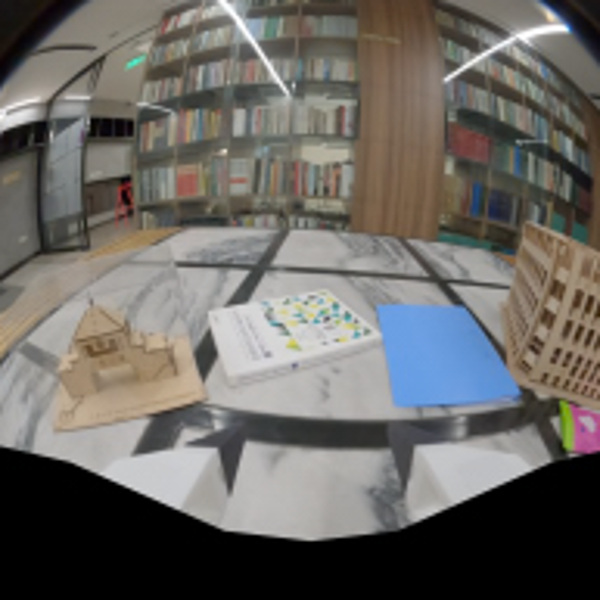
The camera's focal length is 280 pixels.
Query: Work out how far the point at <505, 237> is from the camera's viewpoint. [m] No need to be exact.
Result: Estimated at 1.97 m.
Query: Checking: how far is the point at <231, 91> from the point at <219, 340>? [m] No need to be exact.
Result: I'd say 2.16 m.
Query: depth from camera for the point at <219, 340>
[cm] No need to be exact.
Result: 46 cm.
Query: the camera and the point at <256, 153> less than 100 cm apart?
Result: no
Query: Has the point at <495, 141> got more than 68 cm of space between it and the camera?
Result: yes
